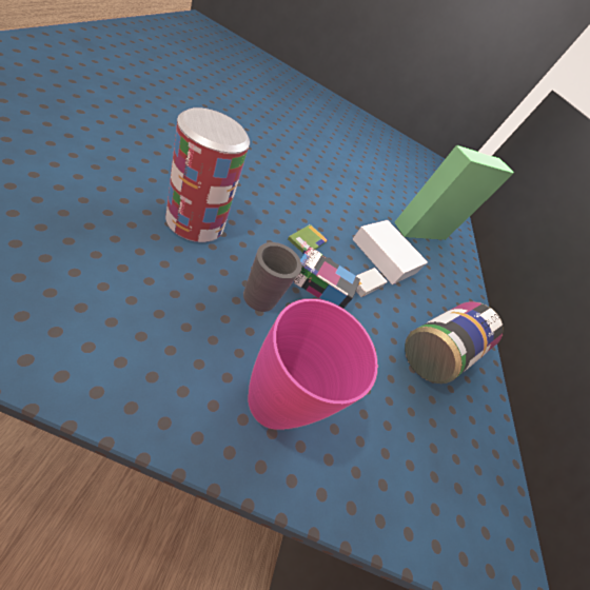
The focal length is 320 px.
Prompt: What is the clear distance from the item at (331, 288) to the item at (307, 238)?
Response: 0.016 metres

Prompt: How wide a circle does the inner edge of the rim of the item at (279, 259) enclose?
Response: 0.036 metres

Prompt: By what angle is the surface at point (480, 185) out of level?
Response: 90 degrees

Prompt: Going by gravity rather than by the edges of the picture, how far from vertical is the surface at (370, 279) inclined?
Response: 90 degrees

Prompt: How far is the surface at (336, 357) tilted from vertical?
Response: 5 degrees

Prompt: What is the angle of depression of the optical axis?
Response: 46 degrees

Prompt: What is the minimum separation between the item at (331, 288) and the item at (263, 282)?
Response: 0.029 metres

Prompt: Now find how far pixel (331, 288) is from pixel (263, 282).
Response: 0.096 metres

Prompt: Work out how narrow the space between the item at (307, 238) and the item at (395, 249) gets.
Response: 0.056 metres

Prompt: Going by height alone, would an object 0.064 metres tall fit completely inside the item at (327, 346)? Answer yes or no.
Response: Yes

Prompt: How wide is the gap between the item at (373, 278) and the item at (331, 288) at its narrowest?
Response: 0.013 metres

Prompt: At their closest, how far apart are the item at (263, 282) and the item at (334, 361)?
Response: 0.055 metres

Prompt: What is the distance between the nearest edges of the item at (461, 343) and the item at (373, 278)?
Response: 0.075 metres

